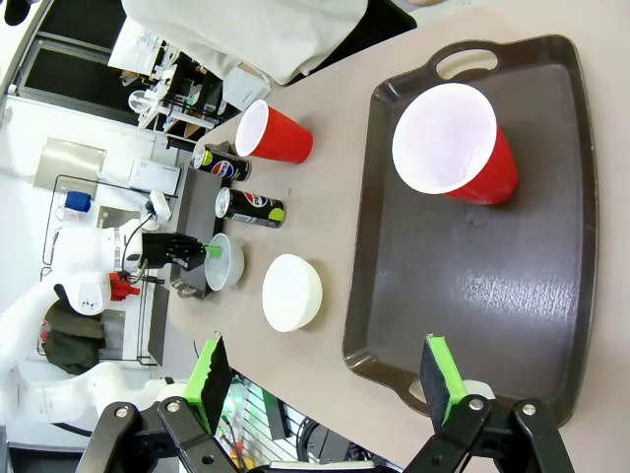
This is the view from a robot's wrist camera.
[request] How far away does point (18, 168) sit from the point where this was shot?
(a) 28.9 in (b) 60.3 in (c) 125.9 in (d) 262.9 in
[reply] (c)
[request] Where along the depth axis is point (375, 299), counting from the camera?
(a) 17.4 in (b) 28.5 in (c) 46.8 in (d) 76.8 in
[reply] (a)
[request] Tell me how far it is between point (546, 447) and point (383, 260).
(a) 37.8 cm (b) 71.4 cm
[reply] (a)
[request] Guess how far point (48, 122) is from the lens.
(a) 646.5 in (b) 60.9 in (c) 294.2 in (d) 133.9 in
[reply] (d)
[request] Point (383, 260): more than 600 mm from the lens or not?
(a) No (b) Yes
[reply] (a)
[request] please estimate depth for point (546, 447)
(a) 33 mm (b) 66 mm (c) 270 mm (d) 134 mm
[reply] (b)
